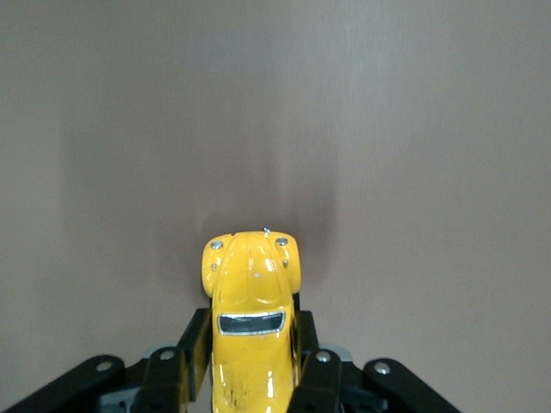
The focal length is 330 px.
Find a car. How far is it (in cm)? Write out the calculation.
Position in the image: (251, 323)
Edges: (212, 320), (294, 320)
Apparent size = 294 − 212 = 82 px
True size ≈ 3.6 cm
Distance = focal length × true size ÷ apparent size = 330 × 3.6 ÷ 82 = 14.5 cm
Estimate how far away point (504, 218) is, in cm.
17.7
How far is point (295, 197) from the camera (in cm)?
17.4
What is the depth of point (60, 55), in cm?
16.9
